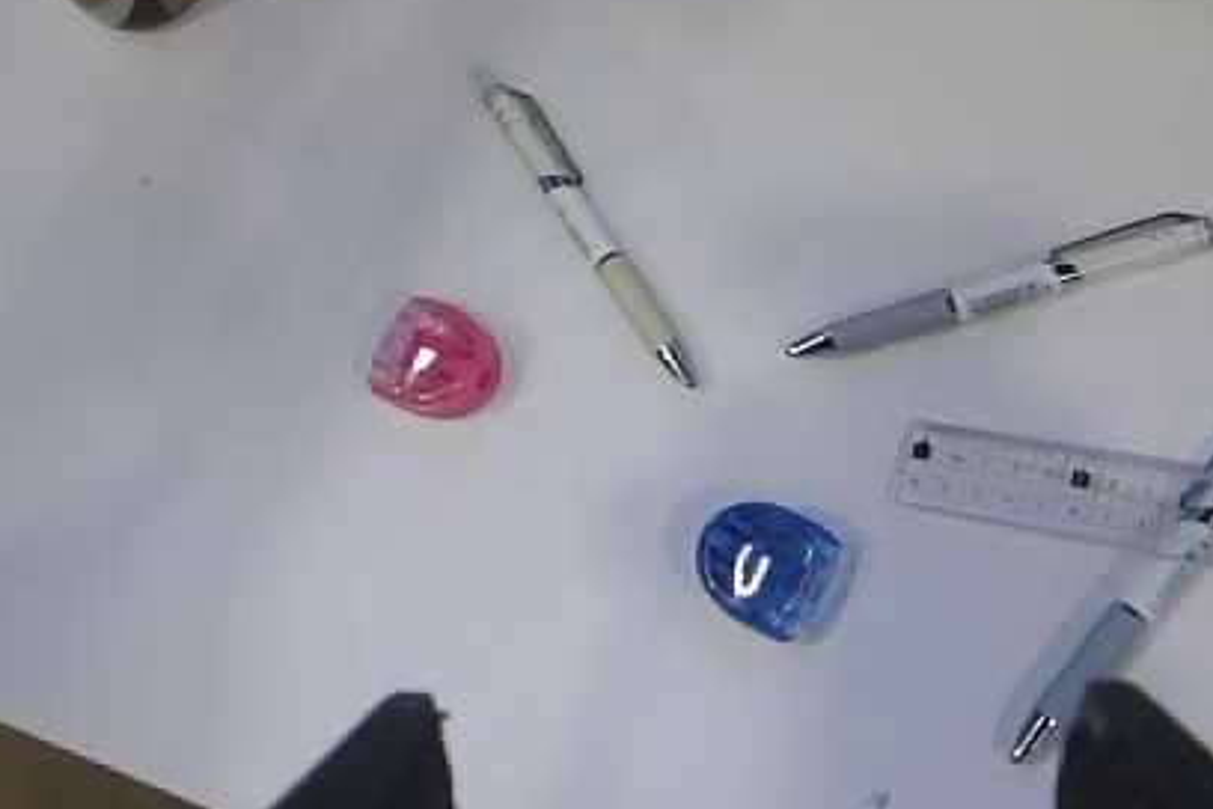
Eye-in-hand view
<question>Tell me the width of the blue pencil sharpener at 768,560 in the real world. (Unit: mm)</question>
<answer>about 46 millimeters</answer>
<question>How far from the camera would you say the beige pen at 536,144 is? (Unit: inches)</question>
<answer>about 20.0 inches</answer>
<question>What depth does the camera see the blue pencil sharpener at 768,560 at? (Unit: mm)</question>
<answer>about 435 millimeters</answer>
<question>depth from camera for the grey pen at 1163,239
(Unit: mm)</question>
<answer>about 457 millimeters</answer>
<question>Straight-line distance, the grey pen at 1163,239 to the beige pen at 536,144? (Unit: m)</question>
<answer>about 0.214 meters</answer>
